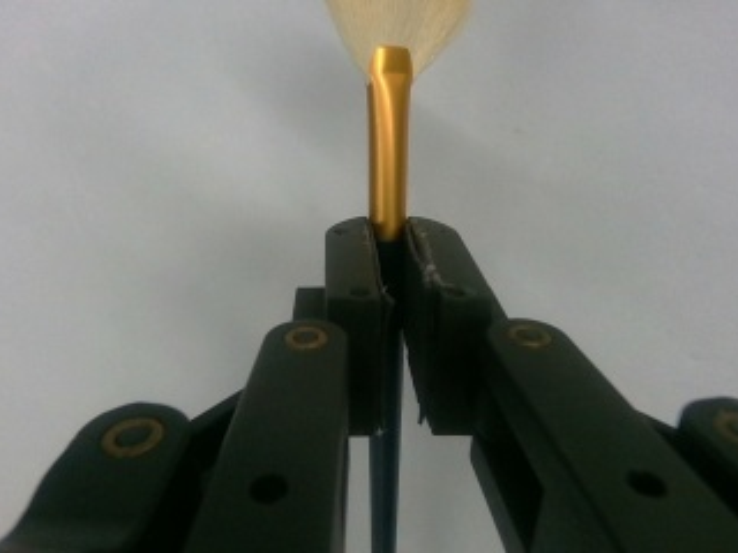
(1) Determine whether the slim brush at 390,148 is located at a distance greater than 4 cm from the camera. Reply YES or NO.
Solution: YES.
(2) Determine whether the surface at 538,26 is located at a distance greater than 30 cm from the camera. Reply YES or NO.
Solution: NO.
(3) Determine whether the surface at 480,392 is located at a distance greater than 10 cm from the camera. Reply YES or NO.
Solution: NO.
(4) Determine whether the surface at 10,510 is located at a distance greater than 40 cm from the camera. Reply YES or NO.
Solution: NO.
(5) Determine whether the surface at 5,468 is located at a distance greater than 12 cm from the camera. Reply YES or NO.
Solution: YES.
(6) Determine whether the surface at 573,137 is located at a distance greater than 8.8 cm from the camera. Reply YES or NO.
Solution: YES.
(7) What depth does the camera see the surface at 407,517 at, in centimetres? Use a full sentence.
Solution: Measured from the camera, the surface at 407,517 is 15.4 cm away.
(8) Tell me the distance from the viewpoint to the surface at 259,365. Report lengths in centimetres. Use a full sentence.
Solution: The estimated depth of the surface at 259,365 from the camera is 6.8 cm.
